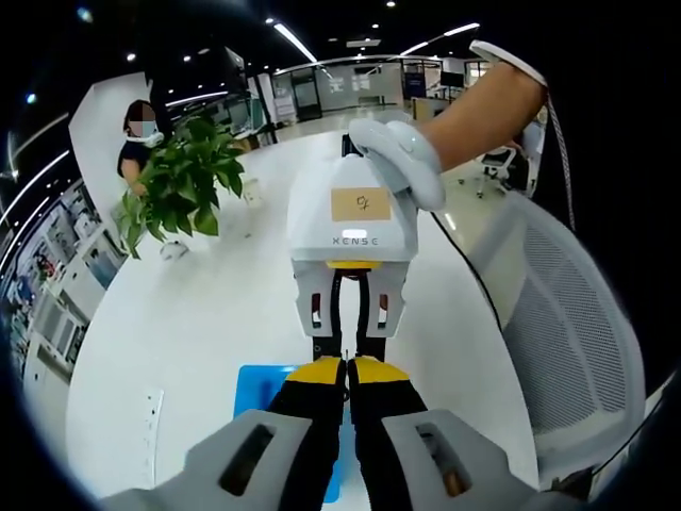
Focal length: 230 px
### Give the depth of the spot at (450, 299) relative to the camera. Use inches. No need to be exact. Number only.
13

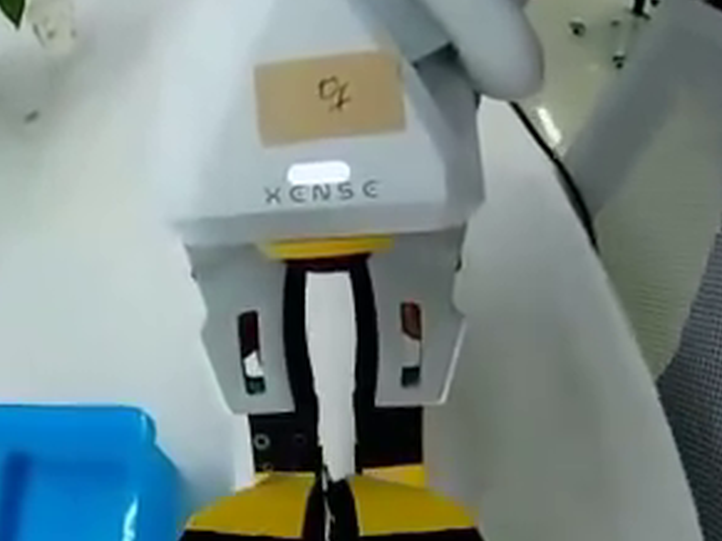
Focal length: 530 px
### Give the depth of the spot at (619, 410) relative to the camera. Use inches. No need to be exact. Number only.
10

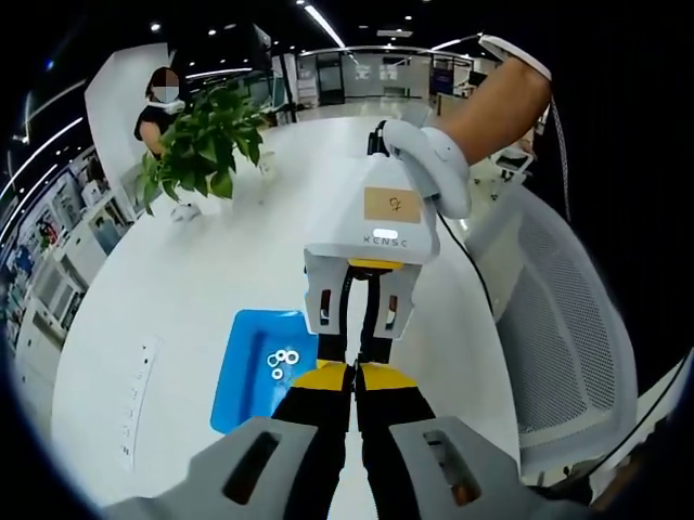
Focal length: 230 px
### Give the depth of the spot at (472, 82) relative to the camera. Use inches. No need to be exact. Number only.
125

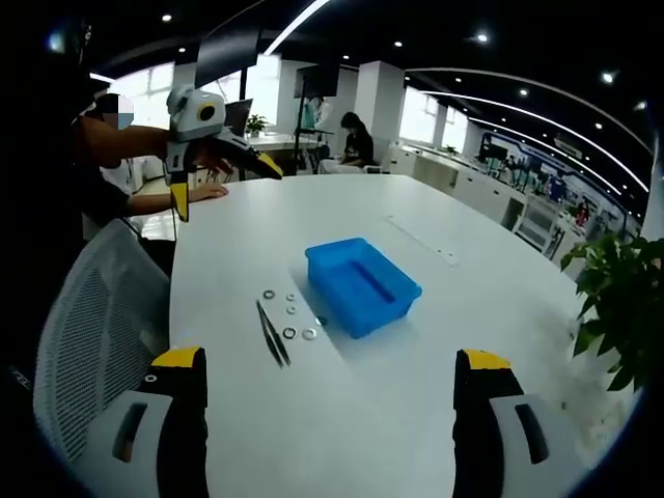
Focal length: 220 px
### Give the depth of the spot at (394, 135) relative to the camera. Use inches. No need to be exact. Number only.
159

